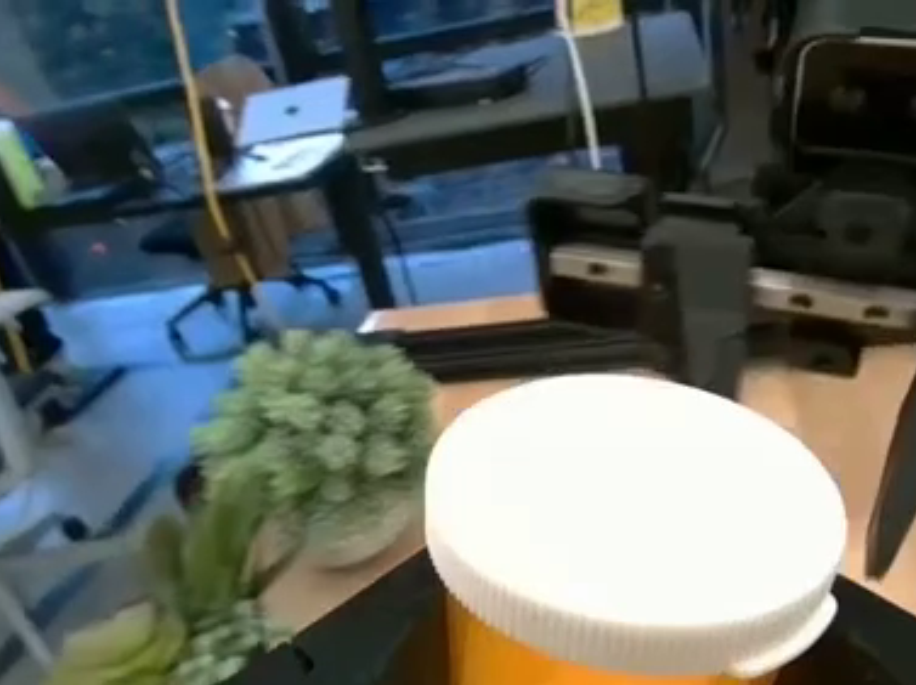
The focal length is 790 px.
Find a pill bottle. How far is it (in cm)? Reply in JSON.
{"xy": [640, 525], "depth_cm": 8.0}
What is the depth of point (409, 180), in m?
1.02
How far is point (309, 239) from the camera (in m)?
3.02
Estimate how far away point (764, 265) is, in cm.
21.5
